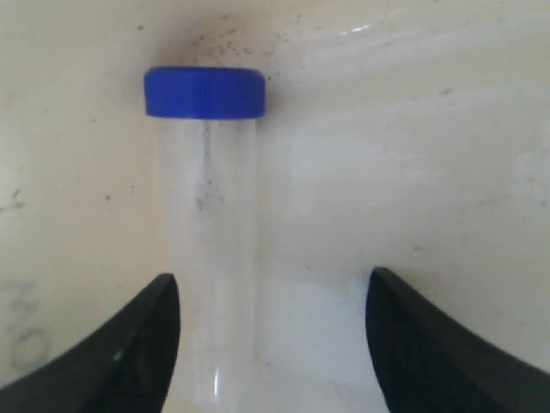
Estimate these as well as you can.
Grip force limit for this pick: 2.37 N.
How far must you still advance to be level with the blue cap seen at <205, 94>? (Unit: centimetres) 0.5
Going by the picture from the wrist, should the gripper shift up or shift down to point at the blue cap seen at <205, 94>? up
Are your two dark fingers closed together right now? No, there is a wide gap between them.
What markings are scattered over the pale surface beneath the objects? Small dark specks and smudges
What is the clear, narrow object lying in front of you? It is a clear plastic tube with a screw-on style lid.
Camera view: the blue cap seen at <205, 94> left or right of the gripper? left
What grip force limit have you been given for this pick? 2.37 N
